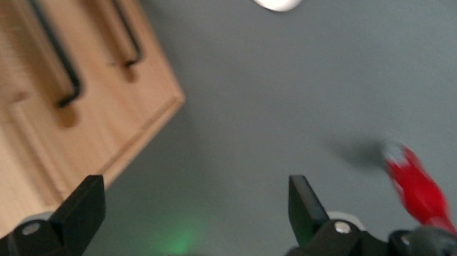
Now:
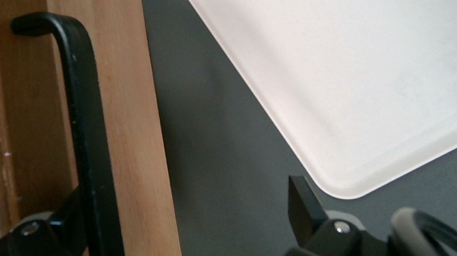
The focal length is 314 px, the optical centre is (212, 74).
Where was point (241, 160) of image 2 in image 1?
[206, 12]
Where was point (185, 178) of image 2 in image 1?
[170, 43]
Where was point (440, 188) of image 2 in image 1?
out of view
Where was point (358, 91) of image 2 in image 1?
out of view
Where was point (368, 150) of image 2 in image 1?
out of view
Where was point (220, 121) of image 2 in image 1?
out of view
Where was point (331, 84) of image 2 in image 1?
out of view
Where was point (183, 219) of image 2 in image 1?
[177, 74]
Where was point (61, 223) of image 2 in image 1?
on the gripper
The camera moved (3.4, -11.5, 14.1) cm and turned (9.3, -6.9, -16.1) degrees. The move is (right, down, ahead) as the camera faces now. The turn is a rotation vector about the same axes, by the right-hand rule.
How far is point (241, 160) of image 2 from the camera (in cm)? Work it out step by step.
Match in image 1: (206, 12)
Lens distortion: small
Without the rotation = (206, 12) rotated by (-9.3, 6.9, 16.1) degrees = (253, 69)
Disparity in y = 69 − 160 = -91 px
Pixels from centre = 69 − 74 = -5 px
Depth = (focal length × move down − pixels from centre × move ahead) ÷ disparity = (314 × (-11.5) − (-5) × 14.1) ÷ (-91) = (-3611 − (-70.5)) ÷ (-91) = -3540.5 ÷ (-91) = 38.9 cm
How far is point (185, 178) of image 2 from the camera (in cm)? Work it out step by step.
Match in image 1: (170, 43)
Lens distortion: small
Without the rotation = (170, 43) rotated by (-9.3, 6.9, 16.1) degrees = (211, 88)
Disparity in y = 88 − 178 = -90 px
Pixels from centre = 88 − 74 = 14 px
Depth = (focal length × move down − pixels from centre × move ahead) ÷ disparity = (314 × (-11.5) − 14 × 14.1) ÷ (-90) = (-3611 − 197.4) ÷ (-90) = -3808.4 ÷ (-90) = 42.3 cm
